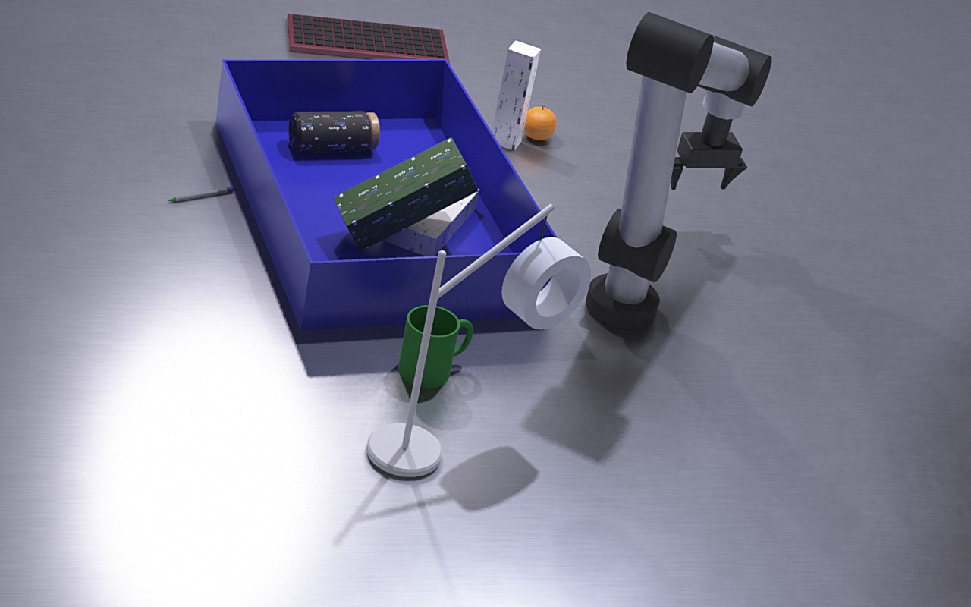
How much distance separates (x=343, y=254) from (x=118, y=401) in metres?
0.516

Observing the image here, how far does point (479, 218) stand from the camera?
3.043 metres

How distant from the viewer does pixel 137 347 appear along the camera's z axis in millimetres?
2608

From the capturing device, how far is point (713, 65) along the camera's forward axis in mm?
2659

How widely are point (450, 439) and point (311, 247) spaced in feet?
1.581

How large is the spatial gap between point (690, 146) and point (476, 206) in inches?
14.49

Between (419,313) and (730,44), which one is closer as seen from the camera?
(419,313)

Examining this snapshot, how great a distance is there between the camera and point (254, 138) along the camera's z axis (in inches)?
114.57

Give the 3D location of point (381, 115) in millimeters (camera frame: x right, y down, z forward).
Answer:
(-184, -331, 3253)

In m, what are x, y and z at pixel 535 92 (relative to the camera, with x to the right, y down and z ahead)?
(0.094, -0.395, 3.448)

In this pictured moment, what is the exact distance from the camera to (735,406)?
8.997ft

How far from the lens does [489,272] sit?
9.050ft

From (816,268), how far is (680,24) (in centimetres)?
72.5

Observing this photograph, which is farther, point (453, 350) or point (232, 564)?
point (453, 350)

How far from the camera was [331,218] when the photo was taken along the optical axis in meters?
2.964

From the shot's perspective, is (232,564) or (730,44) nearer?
(232,564)

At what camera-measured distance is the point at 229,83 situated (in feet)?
10.004

